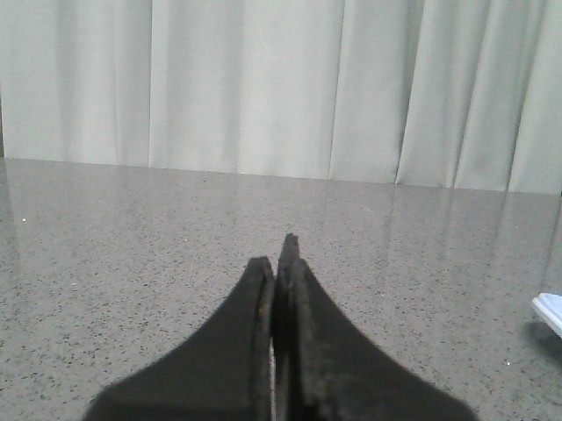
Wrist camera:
> Which one is more in the foreground, the spot at pixel (340, 155) or the spot at pixel (502, 372)?
The spot at pixel (502, 372)
> which is nearer, the spot at pixel (31, 221) or the spot at pixel (41, 269)
The spot at pixel (41, 269)
> The spot at pixel (345, 101) vs the spot at pixel (152, 288): how much deeper into the scene is the first?
About 359 millimetres
> how far away is the spot at pixel (149, 120) from the camera in this shot
About 738 millimetres
